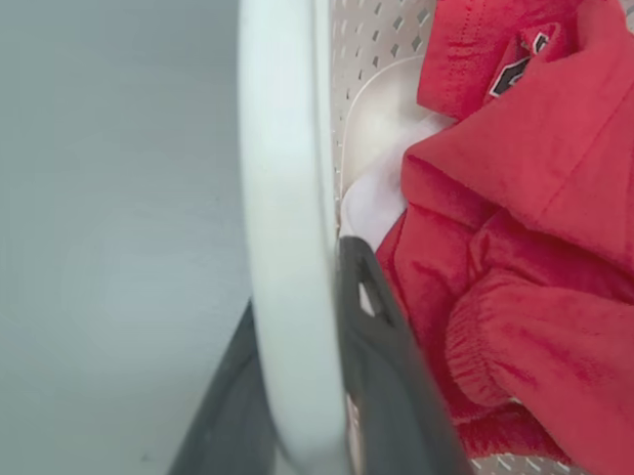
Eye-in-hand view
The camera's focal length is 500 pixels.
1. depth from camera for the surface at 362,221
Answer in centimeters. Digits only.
19.2
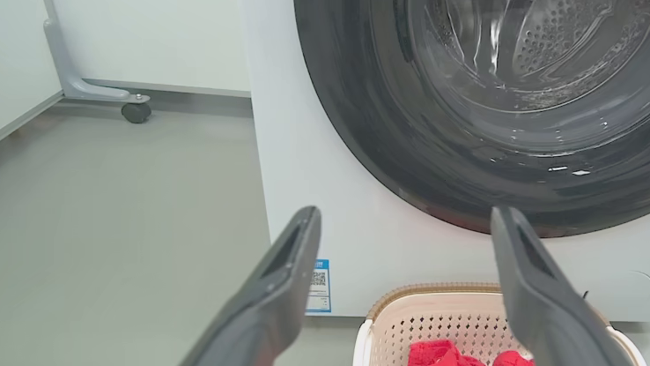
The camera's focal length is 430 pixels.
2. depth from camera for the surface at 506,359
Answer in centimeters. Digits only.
46.5
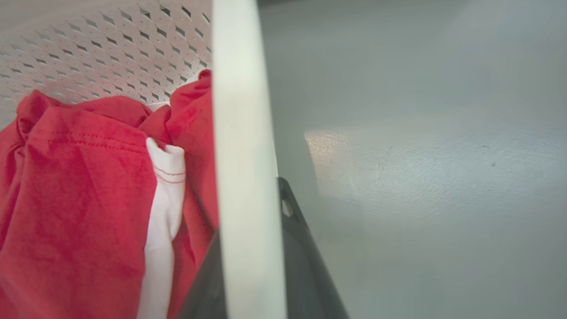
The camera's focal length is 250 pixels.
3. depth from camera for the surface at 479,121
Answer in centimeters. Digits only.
17.0
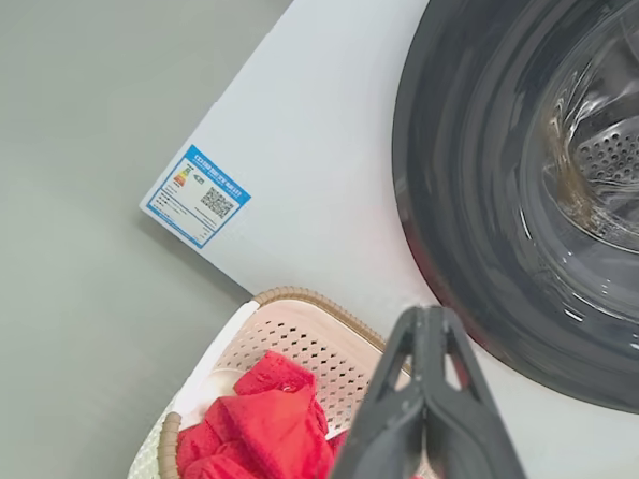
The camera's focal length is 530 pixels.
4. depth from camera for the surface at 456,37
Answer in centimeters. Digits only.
36.1
